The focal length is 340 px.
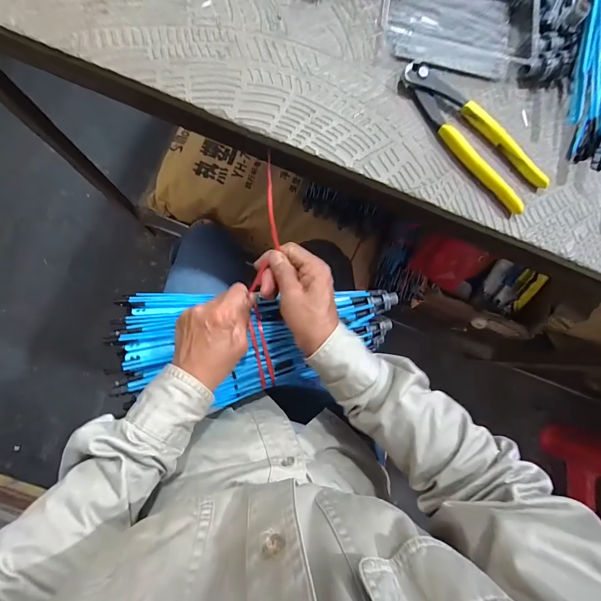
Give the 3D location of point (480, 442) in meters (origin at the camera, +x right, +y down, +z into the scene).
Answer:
(0.159, 0.125, 0.296)

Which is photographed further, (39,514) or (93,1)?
(93,1)

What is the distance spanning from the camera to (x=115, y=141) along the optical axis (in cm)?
113.7

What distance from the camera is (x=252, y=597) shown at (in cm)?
16.5

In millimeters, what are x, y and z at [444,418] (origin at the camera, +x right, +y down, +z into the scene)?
(128, 105, 298)

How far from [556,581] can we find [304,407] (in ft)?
0.918

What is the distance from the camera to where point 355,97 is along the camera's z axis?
1.018 ft

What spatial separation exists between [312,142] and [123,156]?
1.139 metres

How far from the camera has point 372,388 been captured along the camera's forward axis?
0.306m

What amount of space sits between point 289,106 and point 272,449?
325mm

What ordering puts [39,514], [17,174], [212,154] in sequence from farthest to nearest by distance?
1. [17,174]
2. [212,154]
3. [39,514]

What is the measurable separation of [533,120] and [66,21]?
0.432m

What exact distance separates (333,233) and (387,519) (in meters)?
0.736

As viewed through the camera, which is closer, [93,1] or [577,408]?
[93,1]

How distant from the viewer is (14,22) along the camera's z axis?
280mm

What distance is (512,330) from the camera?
87.7 cm

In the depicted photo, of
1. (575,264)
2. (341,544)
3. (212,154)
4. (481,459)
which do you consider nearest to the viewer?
(341,544)

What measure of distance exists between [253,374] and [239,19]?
34.4 centimetres

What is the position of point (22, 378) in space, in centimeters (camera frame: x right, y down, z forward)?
(-77.5, 21.8, 93.4)

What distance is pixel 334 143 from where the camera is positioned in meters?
0.302

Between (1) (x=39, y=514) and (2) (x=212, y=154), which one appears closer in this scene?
(1) (x=39, y=514)

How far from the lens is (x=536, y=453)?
3.352ft

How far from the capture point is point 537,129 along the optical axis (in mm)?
327
